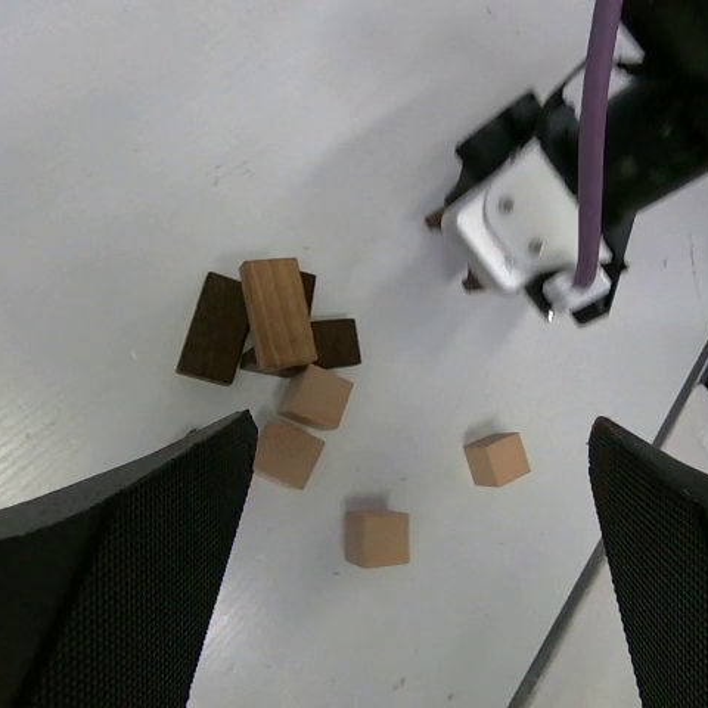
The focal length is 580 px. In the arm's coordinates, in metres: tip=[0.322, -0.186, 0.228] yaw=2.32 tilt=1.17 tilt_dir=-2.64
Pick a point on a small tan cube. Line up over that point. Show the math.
Small tan cube: at (376, 534)
Going straight down, the gripper lands at: (246, 457)
Offset right in the image ≈ 0.073 m
Offset up in the image ≈ -0.043 m
Image right, in the arm's axes = (cos(yaw), sin(yaw)) = (cos(2.32), sin(2.32)) = (-0.681, 0.732)
Image up, in the arm's axes = (-sin(yaw), cos(yaw)) = (-0.732, -0.681)
Move = offset right · image right + offset up · image up = 0.073 · (-0.681, 0.732) + (-0.043) · (-0.732, -0.681) = (-0.018, 0.083) m
New position = tip + move = (0.322, -0.186) + (-0.018, 0.083) = (0.304, -0.103) m
Length of the move = √((-0.018)² + 0.083²) = 0.085 m
Lined up to begin with (within 0.02 m)? 0.085 ≥ 0.02, so no
